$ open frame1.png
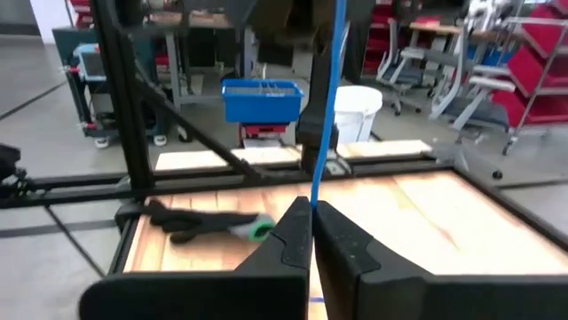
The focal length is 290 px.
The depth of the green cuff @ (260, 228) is 0.46 m.
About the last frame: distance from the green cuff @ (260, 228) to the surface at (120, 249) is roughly 0.22 m
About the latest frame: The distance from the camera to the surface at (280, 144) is 2.25 m.
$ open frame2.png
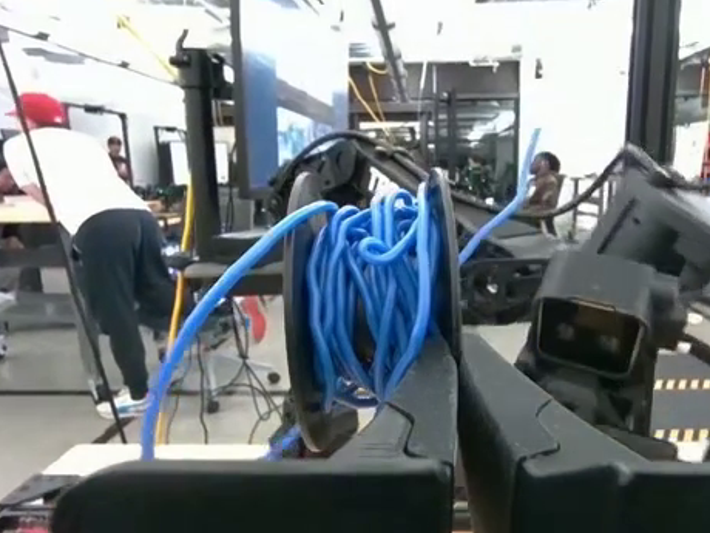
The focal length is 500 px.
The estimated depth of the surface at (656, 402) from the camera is 2.24 m.
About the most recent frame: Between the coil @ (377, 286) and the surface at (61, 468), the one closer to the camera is the coil @ (377, 286).
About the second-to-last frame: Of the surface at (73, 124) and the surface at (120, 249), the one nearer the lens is the surface at (120, 249).
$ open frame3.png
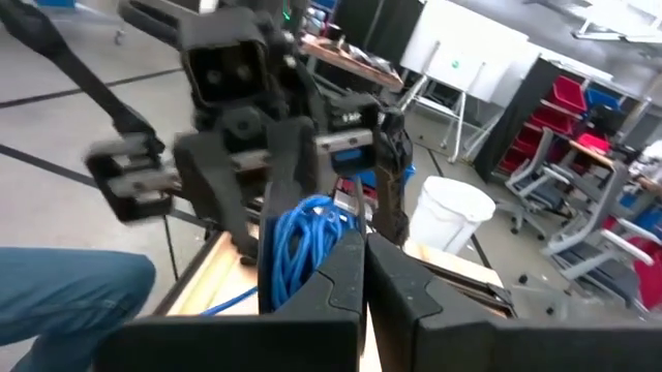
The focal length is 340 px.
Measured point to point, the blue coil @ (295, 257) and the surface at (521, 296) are 2.80 m apart.
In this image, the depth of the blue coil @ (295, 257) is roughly 0.11 m.
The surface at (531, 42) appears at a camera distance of 4.73 m.
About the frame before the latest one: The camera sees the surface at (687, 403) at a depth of 2.20 m.
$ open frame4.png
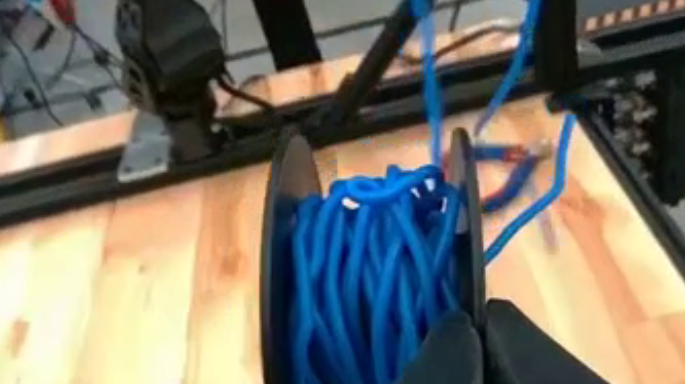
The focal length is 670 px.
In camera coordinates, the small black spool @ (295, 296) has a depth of 0.12 m.
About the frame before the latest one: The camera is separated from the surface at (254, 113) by 0.21 m.
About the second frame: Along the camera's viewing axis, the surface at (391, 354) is 0.11 m out.
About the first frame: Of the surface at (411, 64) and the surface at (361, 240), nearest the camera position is the surface at (361, 240).
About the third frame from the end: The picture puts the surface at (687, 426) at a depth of 2.03 m.
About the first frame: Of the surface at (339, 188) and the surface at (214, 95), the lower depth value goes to the surface at (339, 188).
